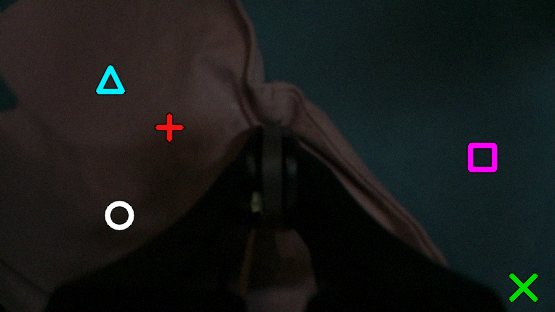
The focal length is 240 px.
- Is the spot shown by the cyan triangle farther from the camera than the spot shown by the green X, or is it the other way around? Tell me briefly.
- The spot shown by the cyan triangle.
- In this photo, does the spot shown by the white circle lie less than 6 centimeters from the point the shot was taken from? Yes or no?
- No.
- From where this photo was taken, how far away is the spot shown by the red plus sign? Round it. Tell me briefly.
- About 12 centimeters from the camera.
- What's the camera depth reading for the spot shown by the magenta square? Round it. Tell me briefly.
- Close to 8 centimeters.
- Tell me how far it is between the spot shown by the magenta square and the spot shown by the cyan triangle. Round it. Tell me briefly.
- Just about 17 centimeters.
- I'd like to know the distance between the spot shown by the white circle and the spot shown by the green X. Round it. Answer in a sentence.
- My estimate is 21 centimeters.
